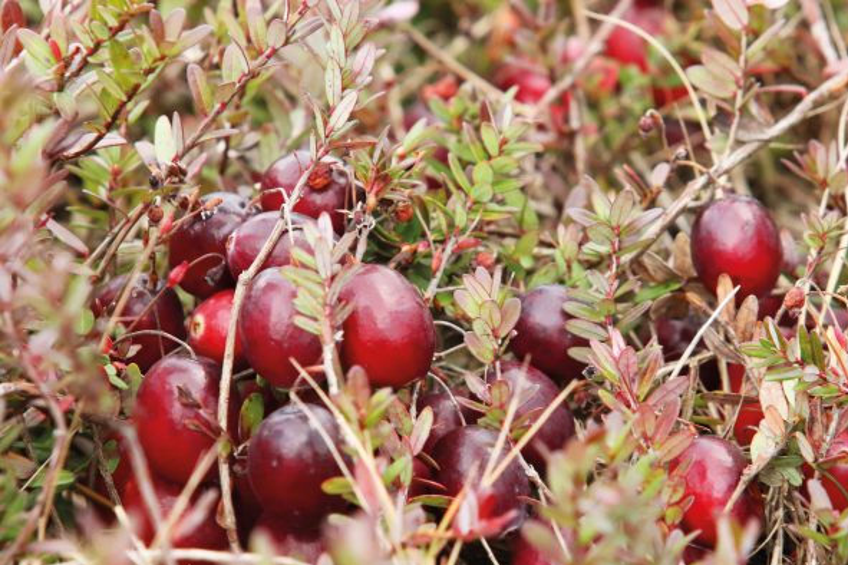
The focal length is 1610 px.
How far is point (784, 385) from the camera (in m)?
0.275
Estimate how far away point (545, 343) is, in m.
0.290
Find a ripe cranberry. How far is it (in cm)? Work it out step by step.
Pixel: (386, 327)
Edge pixels: (368, 264), (402, 386)
Size in the image = √((402 − 368)² + (386 − 264)²) = 127 px
Physical size ≈ 2.0 cm
Depth = focal length × physical size ÷ size in the image = 1610 × 2.0 ÷ 127 = 25.4 cm
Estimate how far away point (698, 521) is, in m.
0.263
